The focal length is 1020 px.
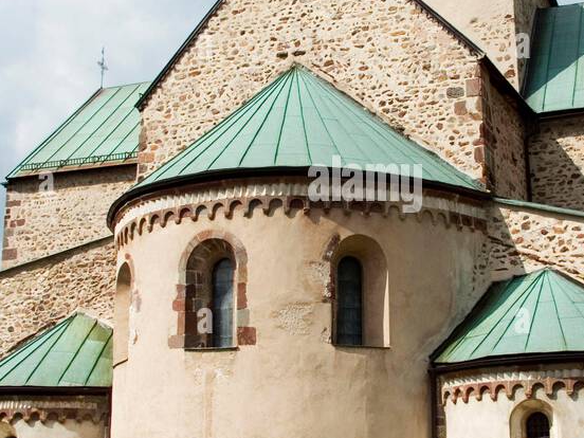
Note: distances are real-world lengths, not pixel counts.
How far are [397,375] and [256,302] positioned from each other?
9.48ft

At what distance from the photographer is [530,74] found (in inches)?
1074

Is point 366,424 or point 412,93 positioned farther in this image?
point 412,93

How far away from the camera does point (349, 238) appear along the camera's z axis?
18672 millimetres

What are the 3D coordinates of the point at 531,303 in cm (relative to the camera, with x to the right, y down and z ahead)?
(444, 156, 1866)

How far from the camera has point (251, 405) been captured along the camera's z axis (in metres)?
17.9

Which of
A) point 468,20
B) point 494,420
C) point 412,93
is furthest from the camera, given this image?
point 468,20

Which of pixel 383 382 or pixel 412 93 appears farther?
pixel 412 93

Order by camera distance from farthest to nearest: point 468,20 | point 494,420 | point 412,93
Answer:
point 468,20 → point 412,93 → point 494,420

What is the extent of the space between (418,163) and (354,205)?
6.70 feet

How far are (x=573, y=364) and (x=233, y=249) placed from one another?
20.9ft

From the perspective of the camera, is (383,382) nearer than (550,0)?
Yes

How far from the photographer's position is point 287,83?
2241 centimetres

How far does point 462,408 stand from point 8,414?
31.5 ft

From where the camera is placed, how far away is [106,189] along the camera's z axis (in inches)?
1224

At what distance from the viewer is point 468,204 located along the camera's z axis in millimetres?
20150

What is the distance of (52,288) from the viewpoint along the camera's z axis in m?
25.5

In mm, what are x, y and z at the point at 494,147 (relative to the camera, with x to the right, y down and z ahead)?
(4473, -1579, 22324)

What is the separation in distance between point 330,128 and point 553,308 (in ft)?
18.4

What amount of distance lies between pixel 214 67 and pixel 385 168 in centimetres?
670

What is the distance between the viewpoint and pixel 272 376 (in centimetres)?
1795

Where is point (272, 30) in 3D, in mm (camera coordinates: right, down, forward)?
(-441, -4408, 24019)

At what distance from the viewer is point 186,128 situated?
24066 mm
